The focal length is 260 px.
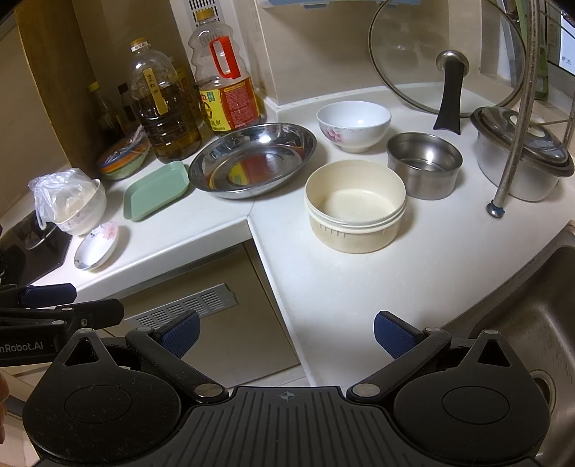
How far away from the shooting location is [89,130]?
496 mm

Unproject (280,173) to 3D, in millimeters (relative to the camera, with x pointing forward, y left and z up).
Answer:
(387, 8, 112)

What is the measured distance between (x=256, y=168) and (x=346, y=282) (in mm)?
247

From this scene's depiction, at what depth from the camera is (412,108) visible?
51.7 cm

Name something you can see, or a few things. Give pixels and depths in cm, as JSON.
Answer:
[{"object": "cream bowl", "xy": [355, 205], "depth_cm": 33.7}]

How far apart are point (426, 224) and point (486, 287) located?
10.8cm

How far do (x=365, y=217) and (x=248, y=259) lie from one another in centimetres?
21.3

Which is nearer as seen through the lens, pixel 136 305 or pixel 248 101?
pixel 136 305

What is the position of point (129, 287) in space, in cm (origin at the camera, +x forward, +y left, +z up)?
(38.9, 25.8, -6.4)

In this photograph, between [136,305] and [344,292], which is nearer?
[344,292]

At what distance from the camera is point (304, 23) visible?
355 mm

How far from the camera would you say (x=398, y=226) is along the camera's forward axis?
0.273m

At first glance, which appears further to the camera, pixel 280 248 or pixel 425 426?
pixel 280 248

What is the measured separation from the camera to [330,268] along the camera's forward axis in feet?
0.931

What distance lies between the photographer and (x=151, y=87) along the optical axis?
0.387 meters

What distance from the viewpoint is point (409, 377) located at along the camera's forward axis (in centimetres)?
6.0

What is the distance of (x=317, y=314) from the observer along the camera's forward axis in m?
0.251

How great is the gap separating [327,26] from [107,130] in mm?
608
